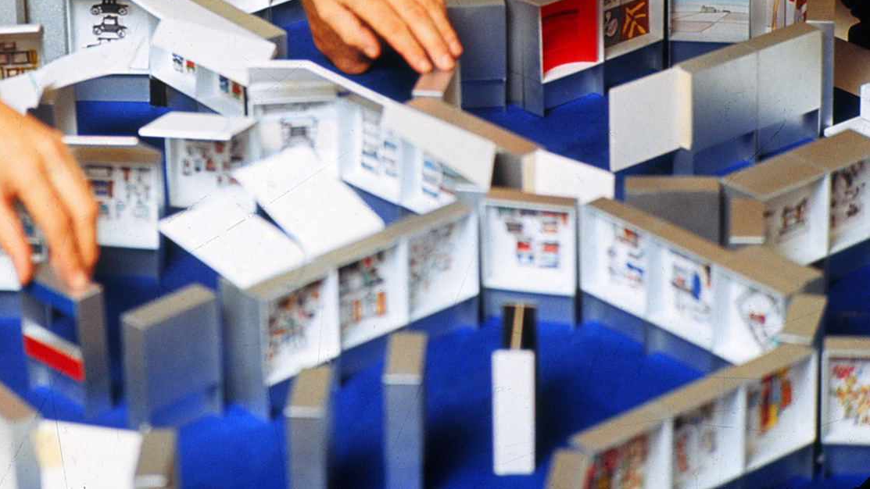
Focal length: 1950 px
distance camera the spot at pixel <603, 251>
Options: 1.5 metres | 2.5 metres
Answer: 1.5 metres
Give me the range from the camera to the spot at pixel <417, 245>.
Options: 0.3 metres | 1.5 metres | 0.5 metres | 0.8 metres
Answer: 1.5 metres
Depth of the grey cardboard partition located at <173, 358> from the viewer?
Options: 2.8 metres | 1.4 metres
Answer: 1.4 metres
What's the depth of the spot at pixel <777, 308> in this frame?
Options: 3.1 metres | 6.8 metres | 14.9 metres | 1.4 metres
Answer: 1.4 metres
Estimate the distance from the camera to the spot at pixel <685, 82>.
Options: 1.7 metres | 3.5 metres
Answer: 1.7 metres
